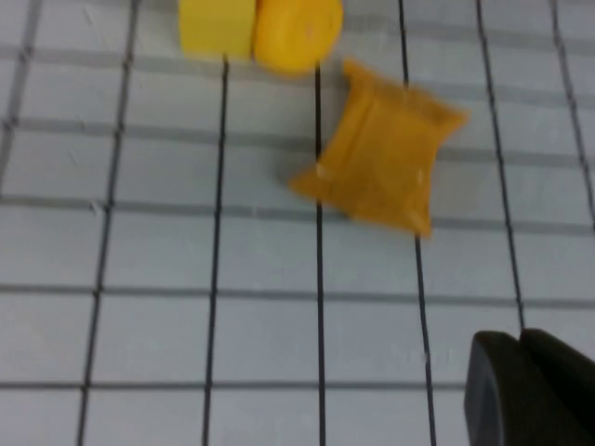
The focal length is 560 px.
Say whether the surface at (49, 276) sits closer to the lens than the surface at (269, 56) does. Yes
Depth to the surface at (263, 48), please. 10.8 in or so.
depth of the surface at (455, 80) Its depth is about 12.2 in.
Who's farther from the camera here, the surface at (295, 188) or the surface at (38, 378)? The surface at (295, 188), it's more distant.
